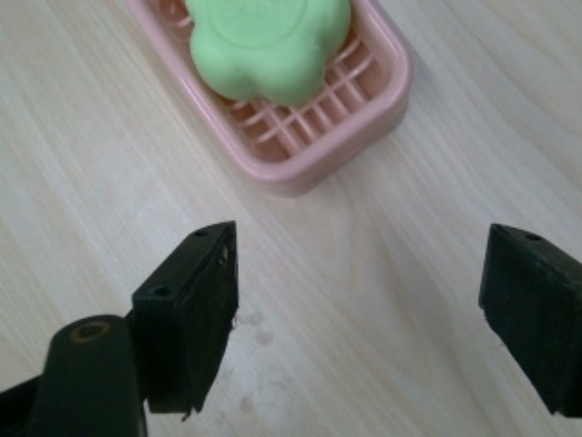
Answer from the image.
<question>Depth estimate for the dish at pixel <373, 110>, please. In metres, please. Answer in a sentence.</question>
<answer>The dish at pixel <373, 110> has a depth from the camera of 0.153 m.</answer>
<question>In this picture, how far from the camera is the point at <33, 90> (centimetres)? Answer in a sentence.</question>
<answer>The z-distance from the camera to the point at <33, 90> is 21.9 cm.</answer>
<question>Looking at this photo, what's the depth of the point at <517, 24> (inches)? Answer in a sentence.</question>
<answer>The z-distance from the camera to the point at <517, 24> is 6.9 in.</answer>
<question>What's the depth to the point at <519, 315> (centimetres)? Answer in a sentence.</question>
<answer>The point at <519, 315> sits 8.1 cm from the camera.</answer>
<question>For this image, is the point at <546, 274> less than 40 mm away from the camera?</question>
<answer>No.</answer>
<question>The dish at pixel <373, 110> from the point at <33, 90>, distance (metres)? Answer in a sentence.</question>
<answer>The real-world distance between the dish at pixel <373, 110> and the point at <33, 90> is approximately 0.182 m.</answer>
